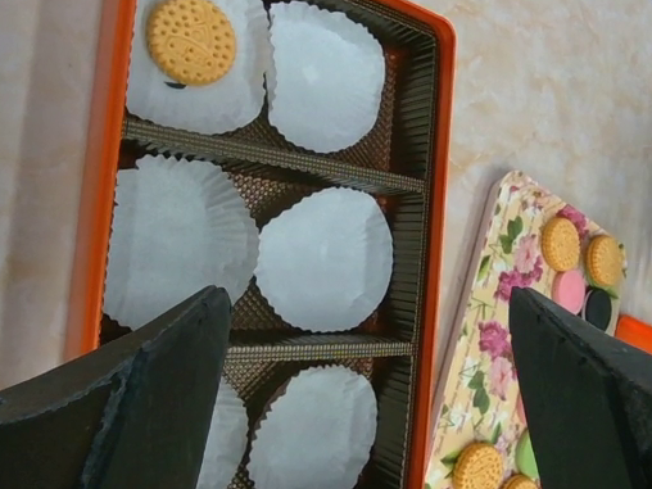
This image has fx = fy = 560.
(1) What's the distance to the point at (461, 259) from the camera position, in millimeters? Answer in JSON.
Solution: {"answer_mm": 439}
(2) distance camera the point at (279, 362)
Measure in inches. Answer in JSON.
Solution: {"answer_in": 13.3}
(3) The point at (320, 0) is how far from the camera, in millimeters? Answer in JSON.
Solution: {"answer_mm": 323}
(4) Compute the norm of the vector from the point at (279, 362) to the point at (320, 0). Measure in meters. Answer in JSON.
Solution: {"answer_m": 0.216}
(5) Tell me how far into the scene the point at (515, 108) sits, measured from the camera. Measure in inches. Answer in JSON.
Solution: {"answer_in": 18.6}
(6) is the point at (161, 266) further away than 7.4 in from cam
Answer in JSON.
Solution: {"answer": true}
